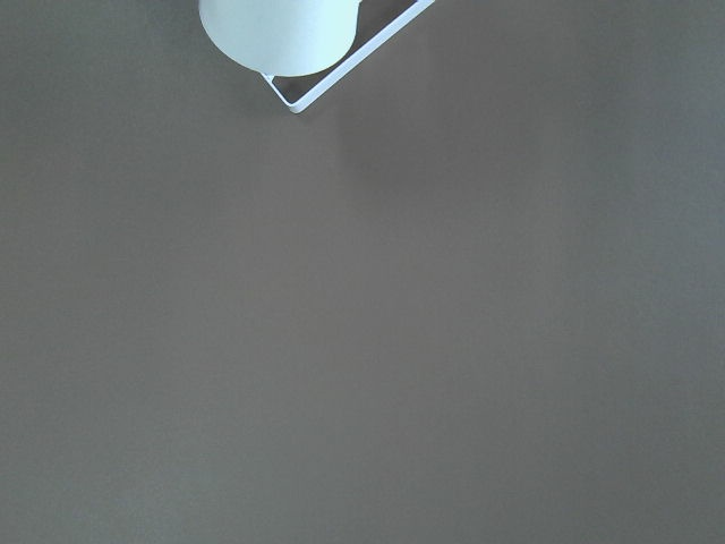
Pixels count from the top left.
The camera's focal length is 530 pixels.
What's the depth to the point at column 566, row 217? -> 0.311 m
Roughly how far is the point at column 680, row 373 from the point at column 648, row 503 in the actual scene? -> 0.079 m
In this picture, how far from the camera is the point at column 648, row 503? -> 0.307 m
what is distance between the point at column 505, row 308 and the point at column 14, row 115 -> 0.327 m
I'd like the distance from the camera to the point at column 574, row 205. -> 0.310 m
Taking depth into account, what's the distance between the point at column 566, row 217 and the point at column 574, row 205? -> 0.008 m
